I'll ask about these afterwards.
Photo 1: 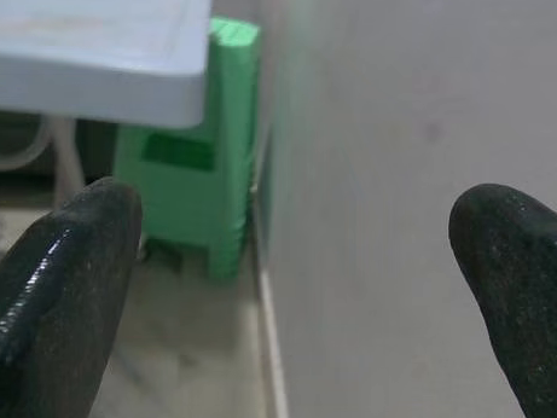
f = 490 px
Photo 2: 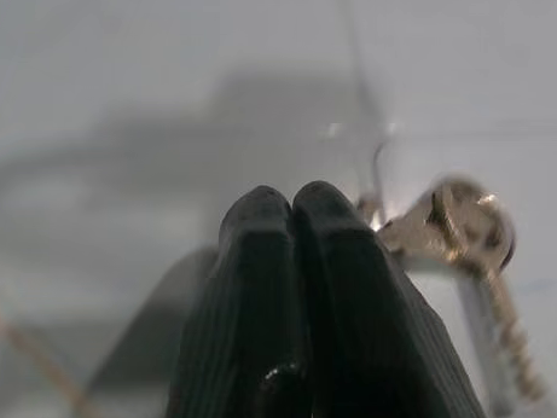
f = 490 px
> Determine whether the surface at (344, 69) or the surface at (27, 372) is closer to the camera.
The surface at (27, 372)
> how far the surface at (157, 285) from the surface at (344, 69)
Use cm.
8.4 centimetres
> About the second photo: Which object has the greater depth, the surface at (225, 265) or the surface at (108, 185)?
The surface at (108, 185)
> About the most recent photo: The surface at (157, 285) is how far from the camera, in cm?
11.3 centimetres
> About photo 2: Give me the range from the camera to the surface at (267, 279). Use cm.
6.6 centimetres
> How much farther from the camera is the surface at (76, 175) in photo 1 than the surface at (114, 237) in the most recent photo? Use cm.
63.5 centimetres
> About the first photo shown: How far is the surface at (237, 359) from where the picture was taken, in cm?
99.8 centimetres
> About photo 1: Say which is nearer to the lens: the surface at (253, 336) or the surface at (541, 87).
The surface at (541, 87)
